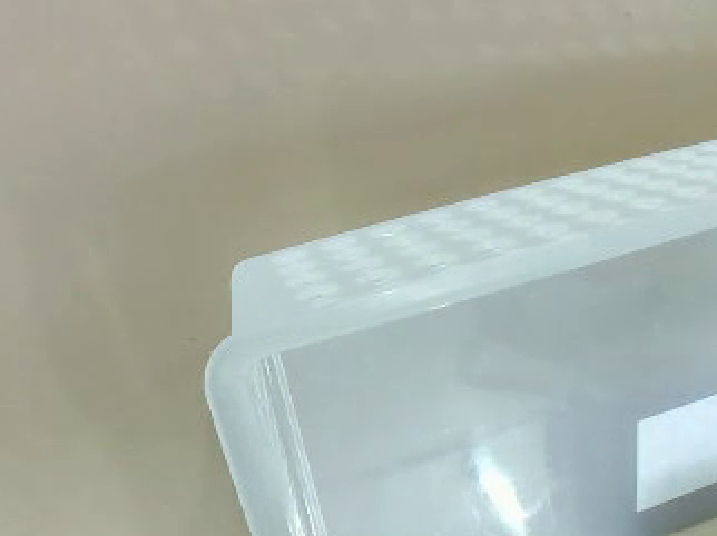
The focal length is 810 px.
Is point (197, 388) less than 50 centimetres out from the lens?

Yes.

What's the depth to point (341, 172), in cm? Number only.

22.6

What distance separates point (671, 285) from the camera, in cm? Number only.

23.8

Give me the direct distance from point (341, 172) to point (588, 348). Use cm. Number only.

9.1

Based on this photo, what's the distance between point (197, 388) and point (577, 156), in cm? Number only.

13.3

